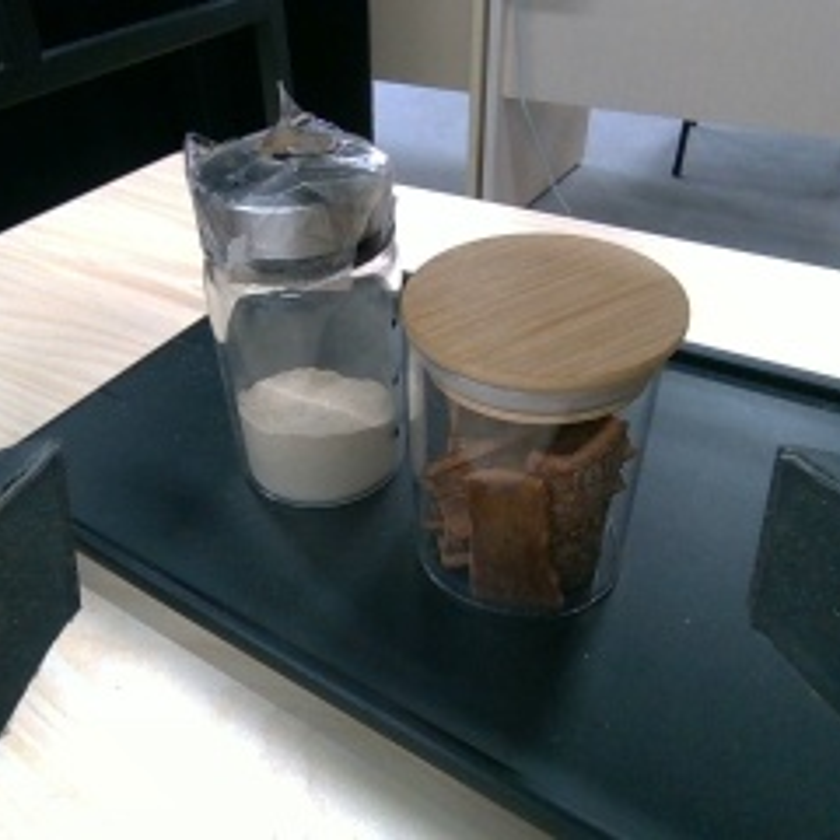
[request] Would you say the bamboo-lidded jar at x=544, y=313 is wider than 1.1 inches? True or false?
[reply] True
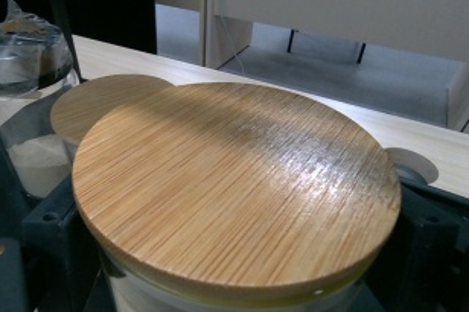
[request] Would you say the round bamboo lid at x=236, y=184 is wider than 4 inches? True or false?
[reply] False
